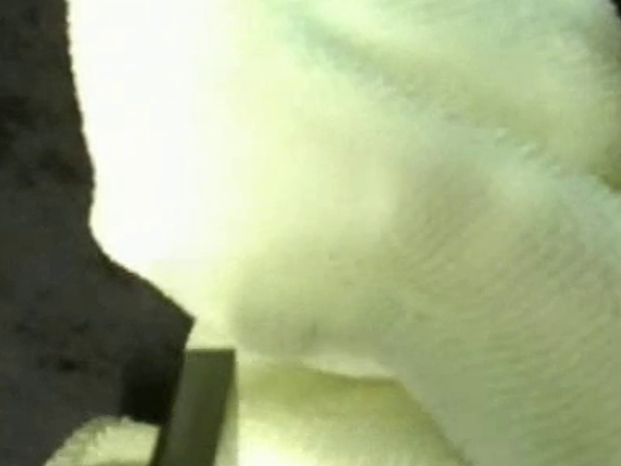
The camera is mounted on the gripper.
Estimate the true distance between the pale yellow-green cloth at [409, 172] and the point at [511, 330].
(A) 2.5 centimetres
(B) 5.0 centimetres
(C) 0.7 centimetres
(D) 1.3 centimetres
-> A
What's the camera's distance to the point at [288, 333]?
(A) 11.6 centimetres
(B) 17.1 centimetres
-> B
Tell me the distance from the viewpoint to the point at [511, 330].
(A) 8.9 centimetres
(B) 51.2 centimetres
(C) 28.6 centimetres
(D) 15.9 centimetres
-> D
Depth to the point at [336, 439], please.
(A) 3.6 centimetres
(B) 7.8 centimetres
(C) 16.7 centimetres
(D) 1.7 centimetres
-> C
Out of the point at [124, 396] and the pale yellow-green cloth at [409, 172], which one is the farther away?
(A) the point at [124, 396]
(B) the pale yellow-green cloth at [409, 172]
-> A
